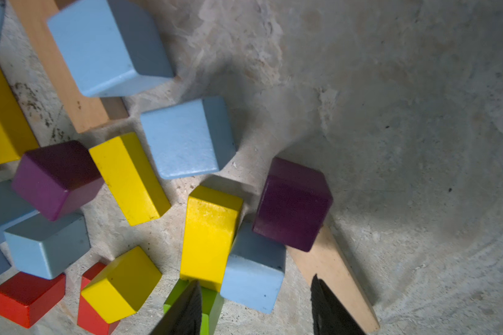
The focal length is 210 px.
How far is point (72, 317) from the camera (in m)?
0.20
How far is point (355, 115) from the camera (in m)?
0.10
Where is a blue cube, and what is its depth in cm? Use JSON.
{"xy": [252, 272], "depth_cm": 10.6}
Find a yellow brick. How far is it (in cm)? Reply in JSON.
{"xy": [210, 234], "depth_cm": 12.1}
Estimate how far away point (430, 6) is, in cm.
8.3
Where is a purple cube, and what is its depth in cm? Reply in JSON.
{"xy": [293, 203], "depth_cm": 9.0}
